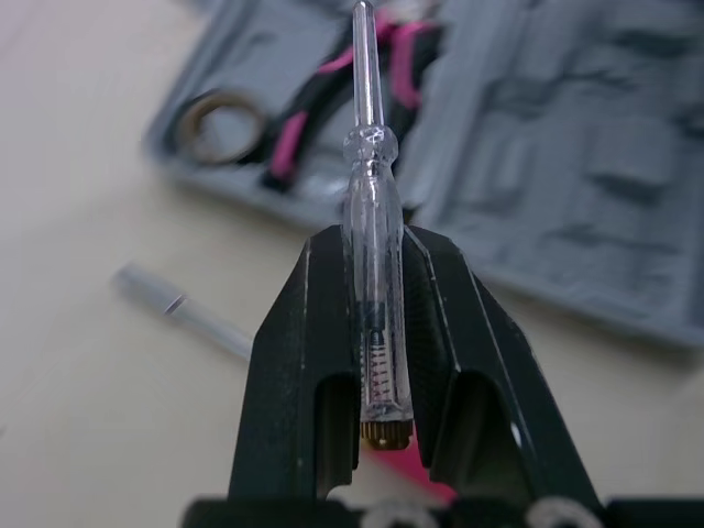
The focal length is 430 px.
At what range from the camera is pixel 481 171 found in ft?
0.626

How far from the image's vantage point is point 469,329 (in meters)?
0.062

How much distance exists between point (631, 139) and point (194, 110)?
22.2 cm

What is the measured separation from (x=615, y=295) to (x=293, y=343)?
141mm

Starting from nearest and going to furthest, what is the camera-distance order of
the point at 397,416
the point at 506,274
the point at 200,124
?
the point at 397,416 < the point at 506,274 < the point at 200,124

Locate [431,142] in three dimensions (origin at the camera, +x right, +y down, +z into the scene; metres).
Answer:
(0.037, -0.057, 0.203)

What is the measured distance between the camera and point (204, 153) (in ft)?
0.757

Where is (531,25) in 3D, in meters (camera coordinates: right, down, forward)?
(0.093, -0.123, 0.222)

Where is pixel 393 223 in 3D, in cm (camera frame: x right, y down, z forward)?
(0.9, -0.8, 9.3)

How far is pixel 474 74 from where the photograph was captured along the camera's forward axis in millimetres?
215

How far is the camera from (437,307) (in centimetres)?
6.6

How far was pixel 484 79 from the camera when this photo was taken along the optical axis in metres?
0.213

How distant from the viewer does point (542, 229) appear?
170 mm

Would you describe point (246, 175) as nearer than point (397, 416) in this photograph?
No

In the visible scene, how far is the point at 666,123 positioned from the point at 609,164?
33mm

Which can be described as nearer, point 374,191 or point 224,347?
point 374,191

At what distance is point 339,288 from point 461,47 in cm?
20.3

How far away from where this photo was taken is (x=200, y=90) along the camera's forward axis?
0.253 metres

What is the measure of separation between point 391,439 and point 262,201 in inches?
6.13

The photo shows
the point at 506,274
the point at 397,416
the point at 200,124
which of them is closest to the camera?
the point at 397,416

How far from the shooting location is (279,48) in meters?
0.258

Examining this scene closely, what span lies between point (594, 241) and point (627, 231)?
14 mm
